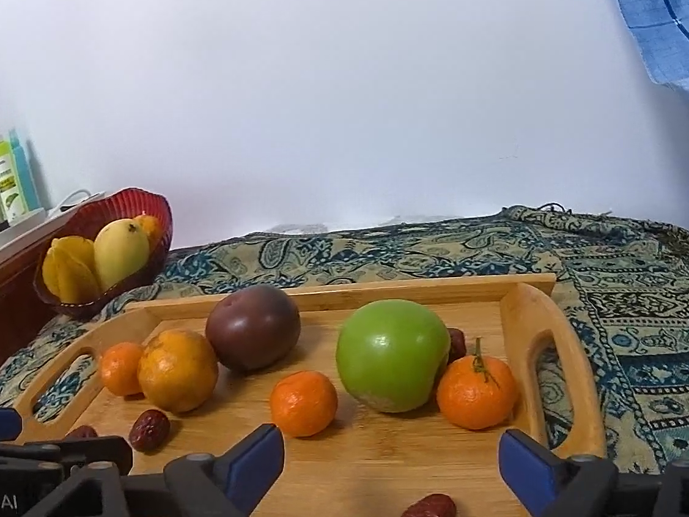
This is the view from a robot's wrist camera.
If the green apple and the purple-brown round fruit @ <253, 326> are sorted by x with reverse=True, which ends up last, the purple-brown round fruit @ <253, 326> or the green apple? -> The purple-brown round fruit.
To stop the green apple from being pushed sideways into the purple-brown round fruit @ <253, 326>, which side of the green apple should a stopper go on, right or left, as the camera sees it? -> Left.
